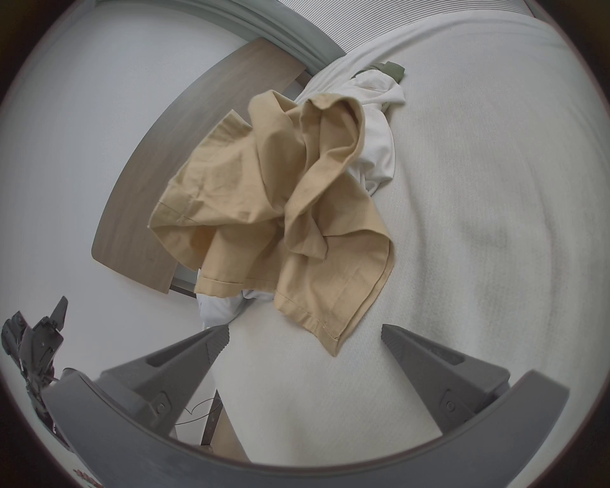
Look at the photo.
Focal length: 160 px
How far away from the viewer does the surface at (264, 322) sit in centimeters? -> 17.7 cm
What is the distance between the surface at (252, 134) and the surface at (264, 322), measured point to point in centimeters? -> 19.4 cm
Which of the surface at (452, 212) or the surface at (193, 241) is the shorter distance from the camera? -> The surface at (452, 212)
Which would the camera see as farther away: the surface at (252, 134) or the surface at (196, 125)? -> The surface at (196, 125)
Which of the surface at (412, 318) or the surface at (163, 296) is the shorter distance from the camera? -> The surface at (412, 318)
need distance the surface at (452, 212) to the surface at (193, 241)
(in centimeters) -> 20.3 cm
